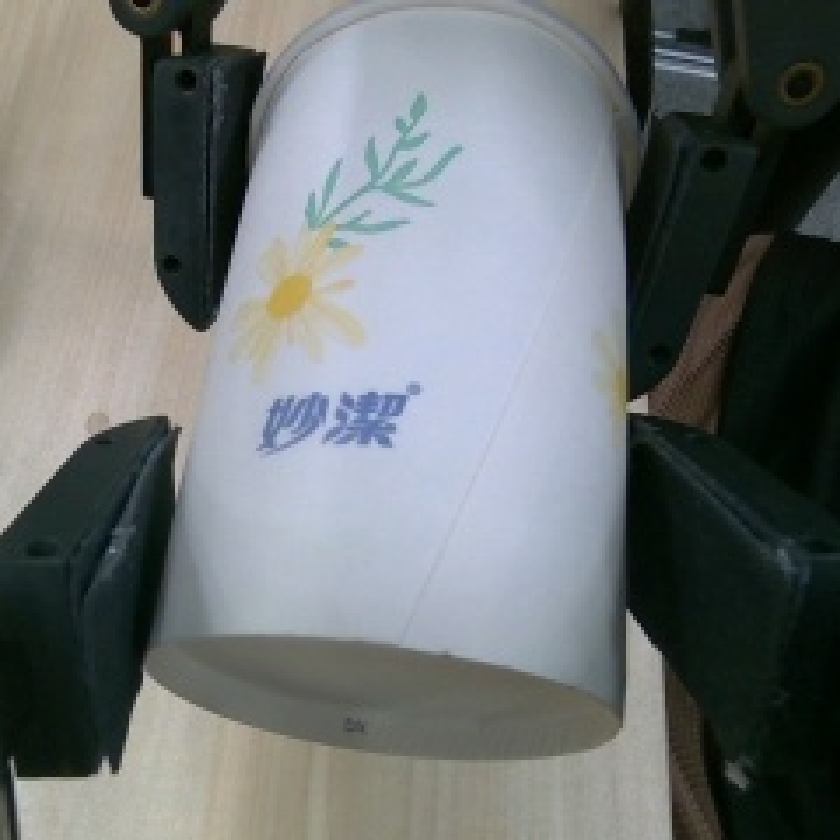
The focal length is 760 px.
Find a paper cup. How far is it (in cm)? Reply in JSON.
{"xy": [390, 621], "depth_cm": 6.1}
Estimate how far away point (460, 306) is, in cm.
7.2
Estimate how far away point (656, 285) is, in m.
0.103
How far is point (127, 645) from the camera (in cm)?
7.5
